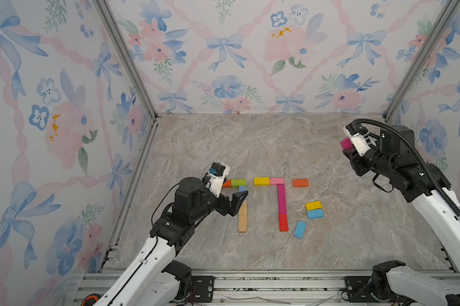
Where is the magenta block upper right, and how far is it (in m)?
(282, 202), 0.944 m
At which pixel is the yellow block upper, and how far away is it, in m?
(258, 181), 0.987 m
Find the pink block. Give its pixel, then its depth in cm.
(273, 181), 99.1 cm
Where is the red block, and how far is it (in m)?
(284, 225), 0.886 m
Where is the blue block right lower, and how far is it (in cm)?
(312, 214), 91.2 cm
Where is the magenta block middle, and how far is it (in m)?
(281, 192), 0.970 m
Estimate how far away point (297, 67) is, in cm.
107.7
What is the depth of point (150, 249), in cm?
52.2
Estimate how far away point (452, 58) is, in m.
0.876
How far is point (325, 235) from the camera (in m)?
0.868
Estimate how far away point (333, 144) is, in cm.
112.5
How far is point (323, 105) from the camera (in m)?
1.239
